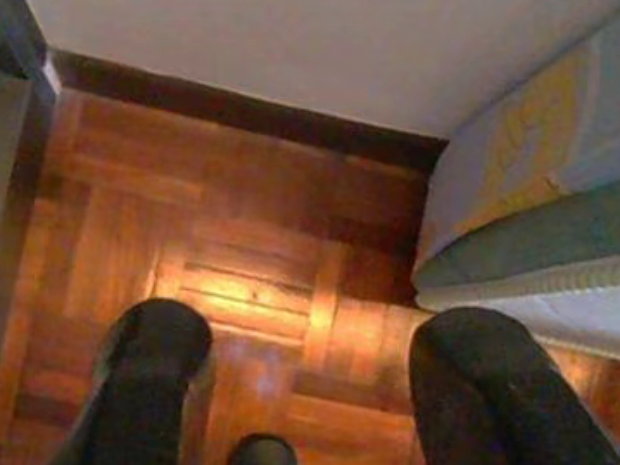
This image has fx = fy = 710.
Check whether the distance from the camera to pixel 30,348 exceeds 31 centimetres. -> Yes.
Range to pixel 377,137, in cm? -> 66.5 centimetres.
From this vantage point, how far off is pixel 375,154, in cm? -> 68.7 centimetres.
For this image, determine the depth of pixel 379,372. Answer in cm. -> 66.9 centimetres.
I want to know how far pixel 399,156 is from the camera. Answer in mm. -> 686 millimetres.
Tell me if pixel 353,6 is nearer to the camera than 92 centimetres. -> Yes.
